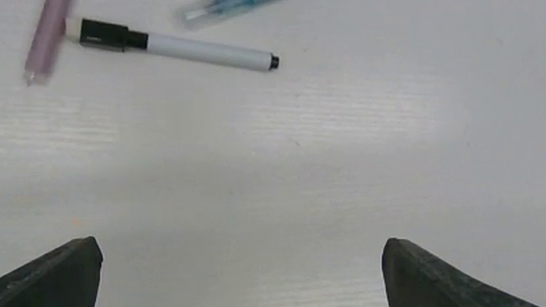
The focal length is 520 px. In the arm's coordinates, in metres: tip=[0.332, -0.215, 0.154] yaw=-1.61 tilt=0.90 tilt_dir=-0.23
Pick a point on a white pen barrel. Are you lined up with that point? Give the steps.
White pen barrel: pixel (160, 44)
Spot straight below the gripper: (193, 217)
Offset right in the picture ≈ -0.017 m
Offset up in the picture ≈ 0.091 m
Picture right, in the arm's axes = (cos(yaw), sin(yaw)) = (cos(-1.61), sin(-1.61)) = (-0.039, -0.999)
Picture up, in the arm's axes = (-sin(yaw), cos(yaw)) = (0.999, -0.039)
Move = offset right × picture right + offset up × picture up = -0.017 × (-0.039, -0.999) + 0.091 × (0.999, -0.039) = (0.092, 0.013) m
New position = tip + move = (0.332, -0.215) + (0.092, 0.013) = (0.424, -0.202) m
Distance to move = √(0.092² + 0.013²) = 0.093 m
Lined up (within 0.02 m)? 0.093 ≥ 0.02, so no
